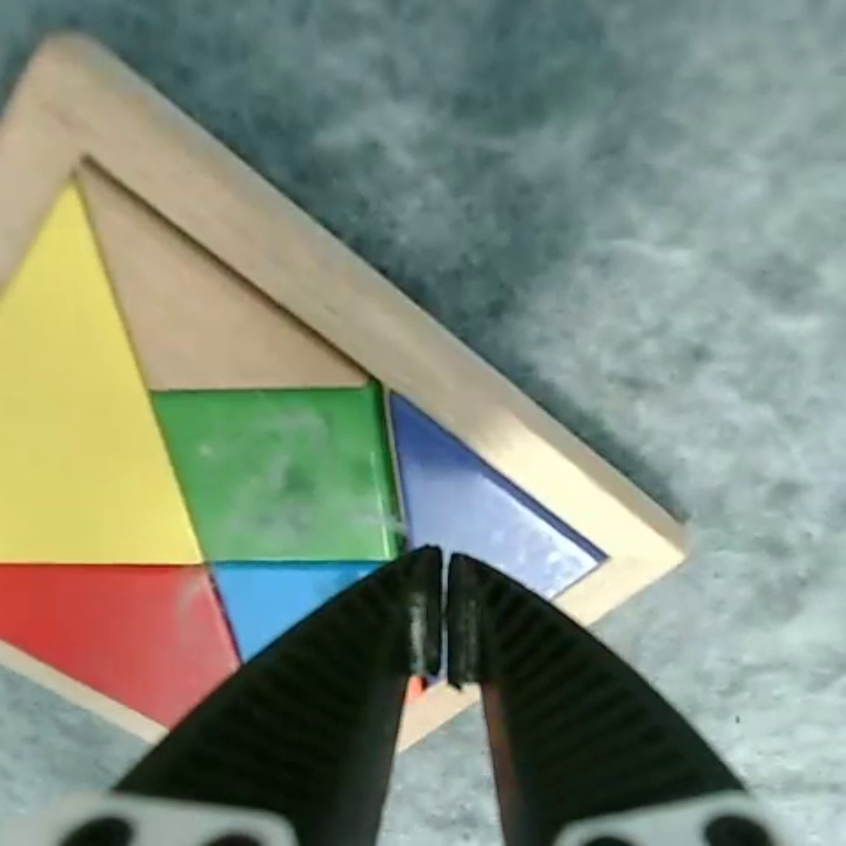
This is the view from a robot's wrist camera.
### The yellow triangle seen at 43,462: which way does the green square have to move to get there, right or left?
left

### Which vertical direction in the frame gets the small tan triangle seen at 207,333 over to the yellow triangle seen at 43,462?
down

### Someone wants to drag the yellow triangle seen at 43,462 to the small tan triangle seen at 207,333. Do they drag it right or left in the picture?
right

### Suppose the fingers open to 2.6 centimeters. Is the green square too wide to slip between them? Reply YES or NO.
YES

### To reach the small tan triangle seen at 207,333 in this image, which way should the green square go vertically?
up

